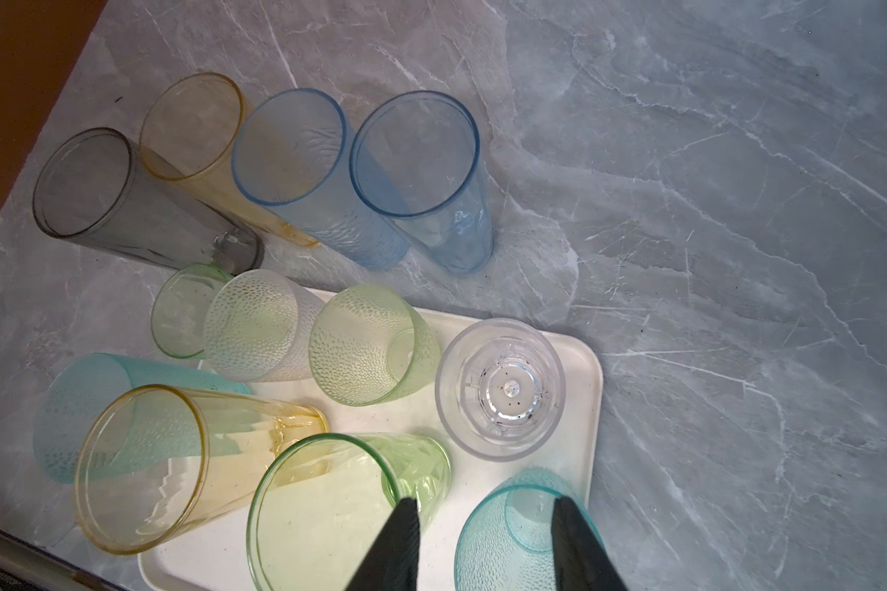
In this picture, the dimpled teal tumbler @ (505, 584) is positioned, with respect to the tray @ (198, 569), to the right.
the dimpled teal tumbler @ (505, 584) is the destination; in depth from the camera, the tray @ (198, 569) goes closer
The vertical direction in the image that takes the gripper away from the dimpled teal tumbler @ (505, 584) is up.
